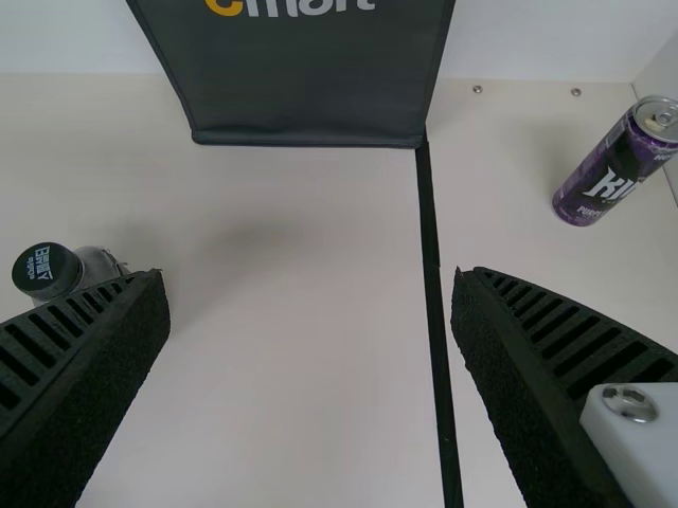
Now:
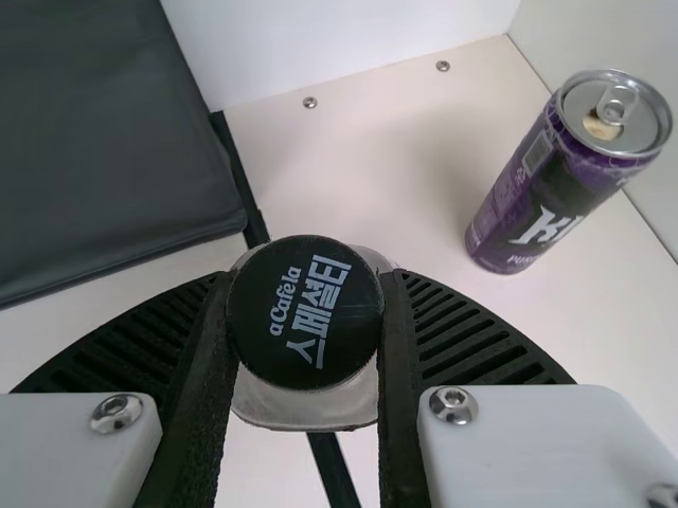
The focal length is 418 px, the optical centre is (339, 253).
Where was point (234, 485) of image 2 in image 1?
[374, 274]
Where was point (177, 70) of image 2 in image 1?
[441, 38]
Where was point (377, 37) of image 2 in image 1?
[537, 59]
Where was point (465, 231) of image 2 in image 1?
[554, 193]
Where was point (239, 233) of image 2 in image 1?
[413, 150]
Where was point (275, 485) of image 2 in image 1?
[397, 283]
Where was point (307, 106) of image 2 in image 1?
[475, 91]
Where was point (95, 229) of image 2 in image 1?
[343, 115]
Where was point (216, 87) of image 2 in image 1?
hidden
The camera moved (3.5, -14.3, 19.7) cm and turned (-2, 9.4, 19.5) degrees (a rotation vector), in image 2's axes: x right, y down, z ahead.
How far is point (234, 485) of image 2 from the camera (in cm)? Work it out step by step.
Match in image 1: (374, 274)
Lens distortion: small
With the camera's turn undone = (374, 274) rotated by (2, -9.4, -19.5) degrees = (309, 258)
Disparity in y = 258 - 485 = -227 px
Pixels from centre = 258 - 253 = 5 px
Depth = (focal length * move down - pixels from centre * move ahead) / disparity = (418 * (-14.3) - 5 * 19.7) / (-227) = (-5977.4 - 98.5) / (-227) = -6075.9 / (-227) = 26.8 cm
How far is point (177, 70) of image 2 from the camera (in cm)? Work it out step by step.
Match in image 1: (441, 38)
Lens distortion: small
With the camera's turn undone = (441, 38) rotated by (2, -9.4, -19.5) degrees = (293, 12)
Disparity in x = 293 - 177 = 116 px
Pixels from centre = 293 - 339 = -46 px
Depth = (focal length * move right - pixels from centre * move ahead) / disparity = (418 * 3.5 - (-46) * 19.7) / 116 = (1463 - (-906.2)) / 116 = 2369.2 / 116 = 20.4 cm
